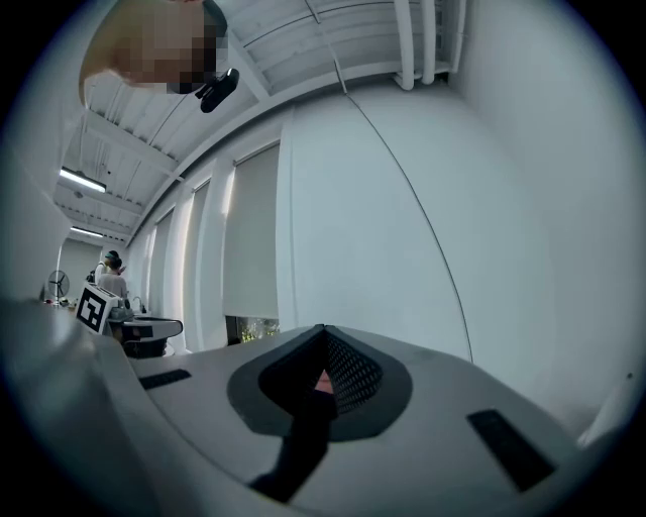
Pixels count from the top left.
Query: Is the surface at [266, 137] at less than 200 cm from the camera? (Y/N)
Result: Y.
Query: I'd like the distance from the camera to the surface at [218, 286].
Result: About 115.1 cm.
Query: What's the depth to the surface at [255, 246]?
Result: About 111.1 cm.
